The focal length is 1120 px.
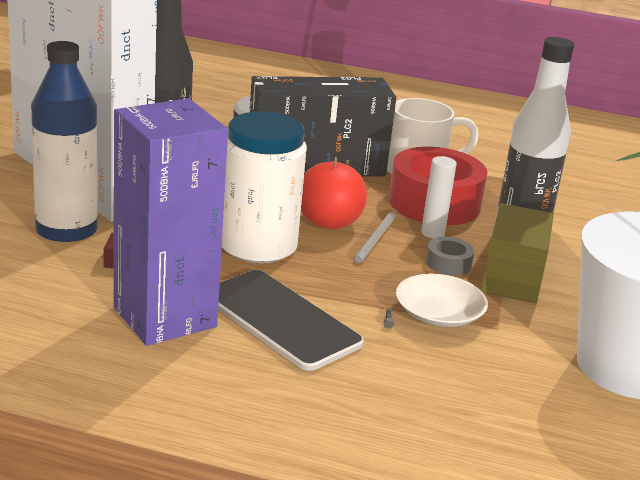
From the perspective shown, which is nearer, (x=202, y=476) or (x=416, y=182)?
(x=202, y=476)

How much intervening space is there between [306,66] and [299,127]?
57.3 cm

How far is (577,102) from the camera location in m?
1.62

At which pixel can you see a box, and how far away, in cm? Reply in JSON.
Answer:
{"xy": [334, 117], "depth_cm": 130.6}

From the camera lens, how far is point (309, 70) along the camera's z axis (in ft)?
5.44

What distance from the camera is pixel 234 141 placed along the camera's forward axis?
1.10 m

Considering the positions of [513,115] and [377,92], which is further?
[513,115]

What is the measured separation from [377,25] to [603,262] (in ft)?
2.60

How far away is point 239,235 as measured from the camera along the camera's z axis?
1.13 metres

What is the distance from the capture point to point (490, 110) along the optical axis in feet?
5.20

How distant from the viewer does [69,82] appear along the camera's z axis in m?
1.09

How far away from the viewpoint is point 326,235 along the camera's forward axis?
3.989 feet

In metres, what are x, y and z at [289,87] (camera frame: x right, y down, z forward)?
(-0.035, -0.177, 1.304)

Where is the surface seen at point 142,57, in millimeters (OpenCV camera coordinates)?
(-180, -185, 1135)

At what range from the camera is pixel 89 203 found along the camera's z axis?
1.15 m

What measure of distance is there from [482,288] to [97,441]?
519 millimetres

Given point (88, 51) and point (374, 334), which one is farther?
point (88, 51)

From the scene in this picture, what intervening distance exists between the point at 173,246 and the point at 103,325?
4.62 inches
